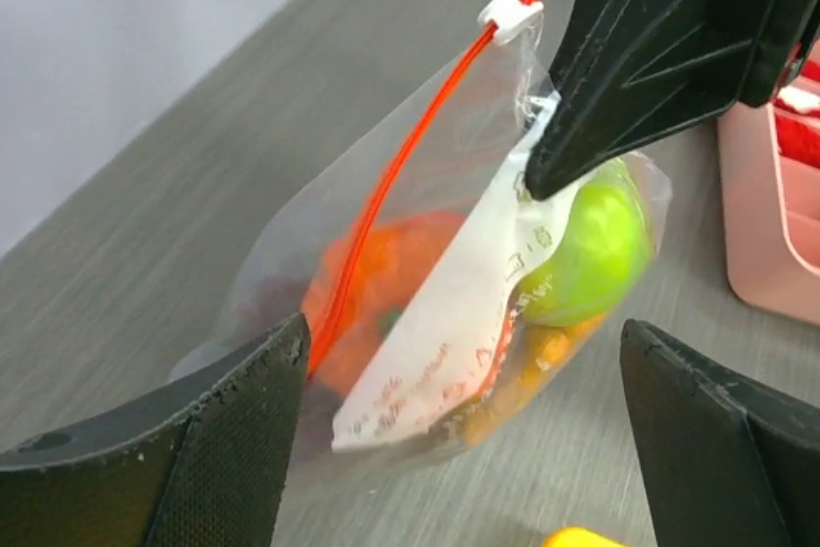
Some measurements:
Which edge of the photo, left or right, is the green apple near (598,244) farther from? left
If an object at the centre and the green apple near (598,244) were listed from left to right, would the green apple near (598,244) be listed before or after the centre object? after
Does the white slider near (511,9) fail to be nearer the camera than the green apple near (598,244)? no
